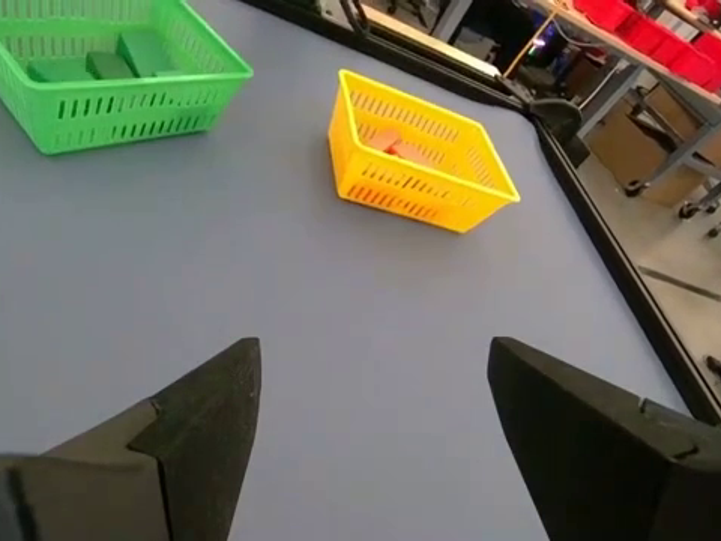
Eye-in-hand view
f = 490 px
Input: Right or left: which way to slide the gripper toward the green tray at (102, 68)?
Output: left
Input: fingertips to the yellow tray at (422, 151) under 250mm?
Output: No.
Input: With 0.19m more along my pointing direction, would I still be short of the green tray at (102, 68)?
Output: Yes.
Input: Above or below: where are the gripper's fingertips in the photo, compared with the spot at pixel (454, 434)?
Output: Above.
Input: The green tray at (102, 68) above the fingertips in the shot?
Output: Yes.
